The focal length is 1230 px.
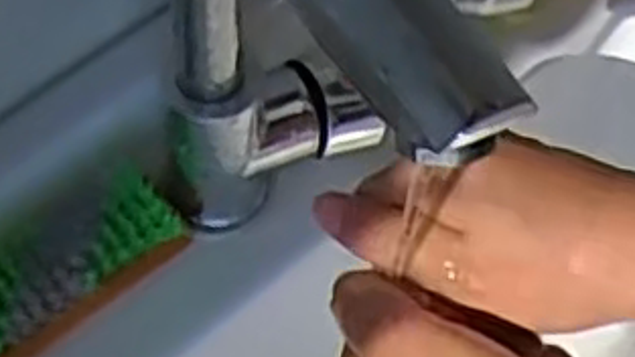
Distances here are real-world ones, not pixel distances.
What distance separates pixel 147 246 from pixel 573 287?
179 millimetres

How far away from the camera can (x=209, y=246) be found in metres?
0.503

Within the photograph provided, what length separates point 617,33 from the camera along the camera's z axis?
583mm

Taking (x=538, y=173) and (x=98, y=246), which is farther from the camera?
(x=98, y=246)

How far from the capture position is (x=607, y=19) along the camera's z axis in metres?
0.568

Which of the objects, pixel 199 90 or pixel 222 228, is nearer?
pixel 199 90

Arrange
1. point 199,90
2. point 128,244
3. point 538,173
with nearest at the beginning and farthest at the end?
point 538,173
point 199,90
point 128,244

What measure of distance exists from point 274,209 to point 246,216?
0.013 meters

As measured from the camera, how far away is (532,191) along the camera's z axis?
14.76 inches

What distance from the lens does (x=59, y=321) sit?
1.550ft

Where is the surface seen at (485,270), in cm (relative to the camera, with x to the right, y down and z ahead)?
(5.2, 2.9, 38.1)

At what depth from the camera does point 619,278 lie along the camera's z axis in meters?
0.370

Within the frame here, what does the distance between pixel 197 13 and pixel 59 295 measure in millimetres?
139

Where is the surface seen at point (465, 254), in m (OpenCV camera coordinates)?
(0.046, 0.024, 0.382)

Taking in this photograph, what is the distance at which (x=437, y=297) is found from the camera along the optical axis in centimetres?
39.1

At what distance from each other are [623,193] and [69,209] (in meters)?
0.217

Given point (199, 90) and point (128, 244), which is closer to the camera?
point (199, 90)

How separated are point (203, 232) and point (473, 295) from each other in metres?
0.153

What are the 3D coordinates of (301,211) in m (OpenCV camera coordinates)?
(-0.007, 0.014, 0.520)

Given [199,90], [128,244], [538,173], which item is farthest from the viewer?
[128,244]

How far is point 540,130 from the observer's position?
0.633 m

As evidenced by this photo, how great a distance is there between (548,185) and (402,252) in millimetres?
52

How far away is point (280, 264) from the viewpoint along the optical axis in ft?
1.722
